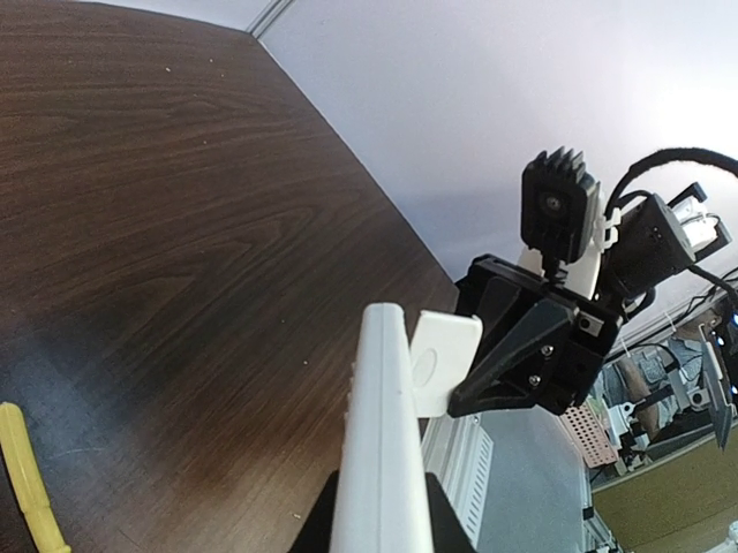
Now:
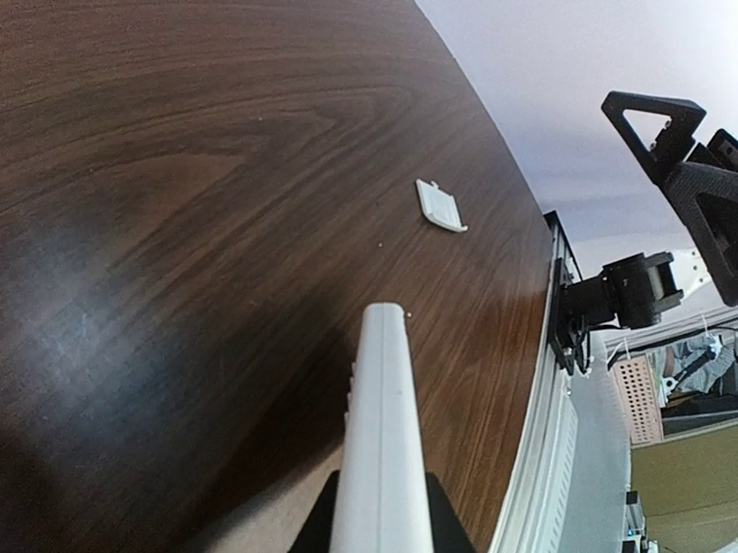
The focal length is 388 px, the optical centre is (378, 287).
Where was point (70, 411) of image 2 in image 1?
[115, 401]
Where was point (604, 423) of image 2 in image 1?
[538, 448]
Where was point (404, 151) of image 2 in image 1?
[303, 256]
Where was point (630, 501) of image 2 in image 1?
[587, 516]
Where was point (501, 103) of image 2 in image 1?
[404, 194]
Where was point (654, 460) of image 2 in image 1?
[645, 487]
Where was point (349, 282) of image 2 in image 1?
[261, 344]
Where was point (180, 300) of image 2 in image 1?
[166, 353]
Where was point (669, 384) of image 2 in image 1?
[626, 408]
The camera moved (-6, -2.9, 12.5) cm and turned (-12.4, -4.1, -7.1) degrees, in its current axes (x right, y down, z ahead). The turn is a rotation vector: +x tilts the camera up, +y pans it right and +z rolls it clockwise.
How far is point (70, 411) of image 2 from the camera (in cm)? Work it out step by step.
In image 1: (115, 401)
Lens distortion: too large to triangulate
Depth by eye ≈ 8.2 cm
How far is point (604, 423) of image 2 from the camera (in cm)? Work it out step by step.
In image 1: (538, 448)
Lens distortion: too large to triangulate
Depth by eye ≈ 53.5 cm
